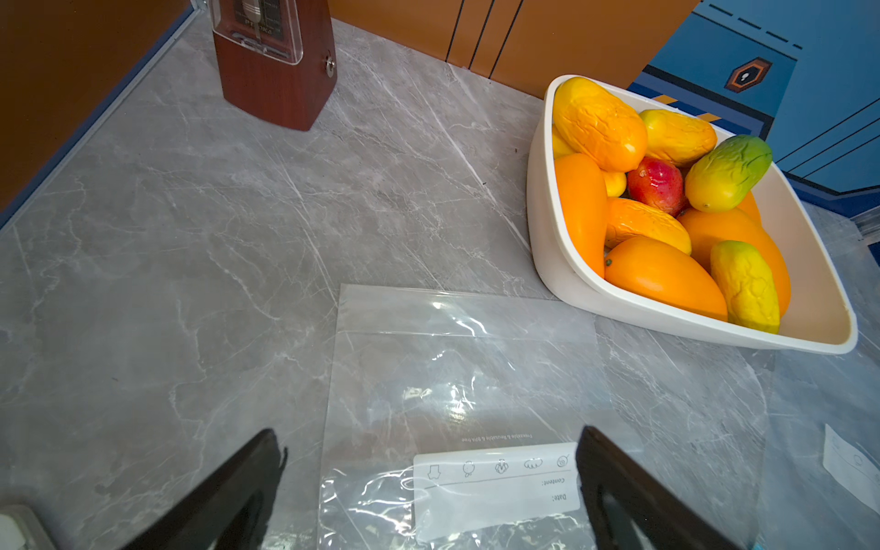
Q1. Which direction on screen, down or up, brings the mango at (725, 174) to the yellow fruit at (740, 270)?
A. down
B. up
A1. A.

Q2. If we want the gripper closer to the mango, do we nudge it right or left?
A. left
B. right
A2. B.

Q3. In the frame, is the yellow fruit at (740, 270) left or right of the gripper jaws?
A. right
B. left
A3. A.

